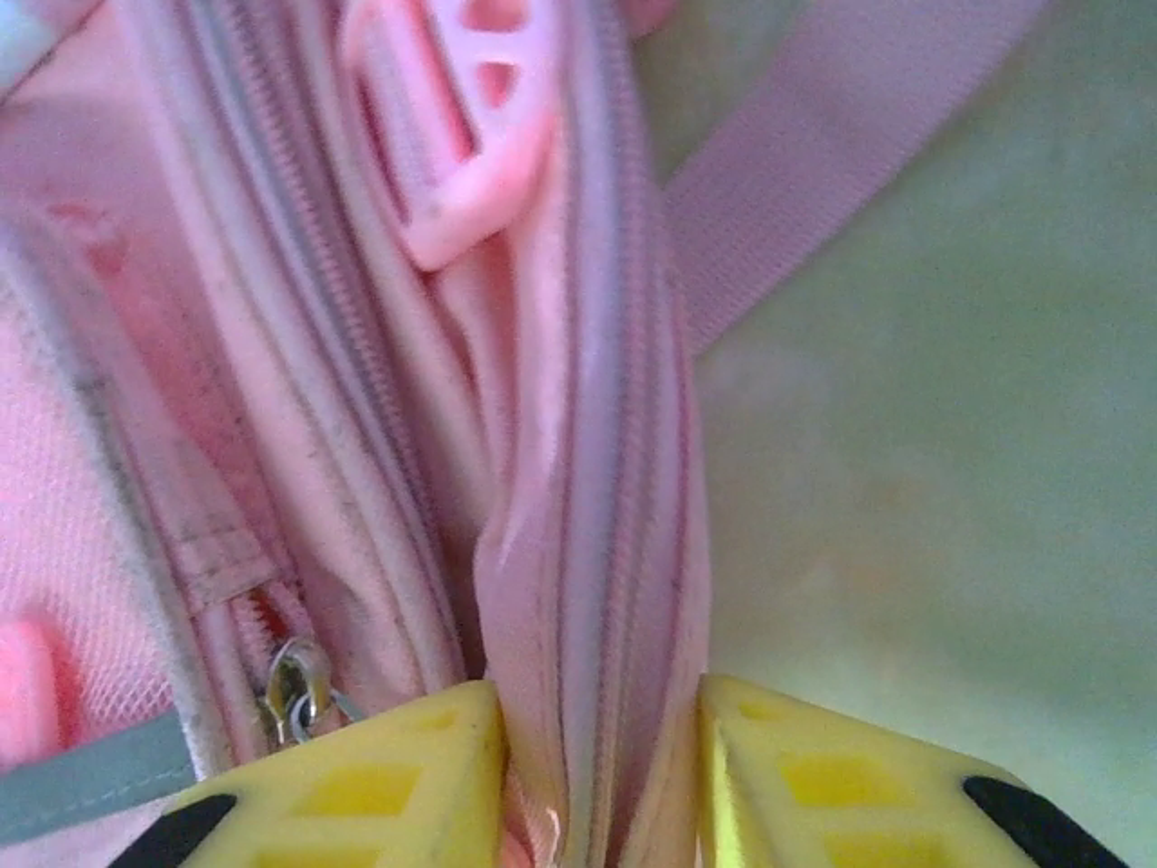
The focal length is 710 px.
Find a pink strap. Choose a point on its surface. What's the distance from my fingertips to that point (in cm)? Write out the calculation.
Where the fingertips would meet: at (596, 710), depth ≈ 9.3 cm
Pink strap: at (865, 76), depth ≈ 10.2 cm
Ahead = object depth - fingertip depth = 10.2 - 9.3 = 0.9 cm
Right of the fingertips ≈ 3.9 cm
Down from the fingertips ≈ -8.9 cm
Straight-line distance = √(ahead² + right² + down²) = √(0.9² + 3.9² + (-8.9)²) = 9.8 cm
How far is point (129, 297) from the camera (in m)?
0.113
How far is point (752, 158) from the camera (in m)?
0.106
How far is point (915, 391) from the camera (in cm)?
10.3
